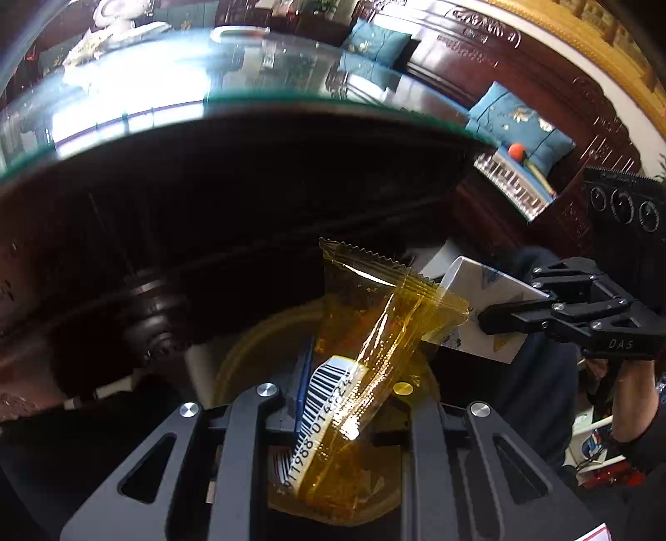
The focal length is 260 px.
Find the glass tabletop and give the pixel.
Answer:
[266, 93]

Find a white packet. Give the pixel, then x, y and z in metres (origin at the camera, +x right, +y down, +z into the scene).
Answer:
[483,286], at (0.086, 0.005, 0.131)

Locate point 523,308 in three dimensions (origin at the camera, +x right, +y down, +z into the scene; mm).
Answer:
(110, 18, 120)

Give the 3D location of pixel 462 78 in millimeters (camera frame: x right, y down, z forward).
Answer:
(693, -1086, 940)

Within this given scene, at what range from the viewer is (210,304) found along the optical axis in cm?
23.2

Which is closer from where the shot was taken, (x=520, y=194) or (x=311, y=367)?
(x=311, y=367)

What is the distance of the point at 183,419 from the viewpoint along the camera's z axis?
0.186 ft

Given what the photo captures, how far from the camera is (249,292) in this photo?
0.26m

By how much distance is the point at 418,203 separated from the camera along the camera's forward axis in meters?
0.35

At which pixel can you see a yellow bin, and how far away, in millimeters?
(233, 354), 260 millimeters

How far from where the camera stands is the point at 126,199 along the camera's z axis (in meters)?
0.11

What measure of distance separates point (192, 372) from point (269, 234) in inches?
7.06

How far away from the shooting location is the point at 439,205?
1.285ft

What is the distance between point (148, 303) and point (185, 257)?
0.190 feet

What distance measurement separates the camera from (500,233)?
0.67 metres

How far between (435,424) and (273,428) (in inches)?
1.83

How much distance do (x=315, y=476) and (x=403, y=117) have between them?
22.4cm

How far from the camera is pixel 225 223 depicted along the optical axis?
0.18 m

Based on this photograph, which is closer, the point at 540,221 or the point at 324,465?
the point at 324,465

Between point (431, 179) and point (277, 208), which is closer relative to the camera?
point (277, 208)

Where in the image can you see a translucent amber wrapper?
(366, 333)
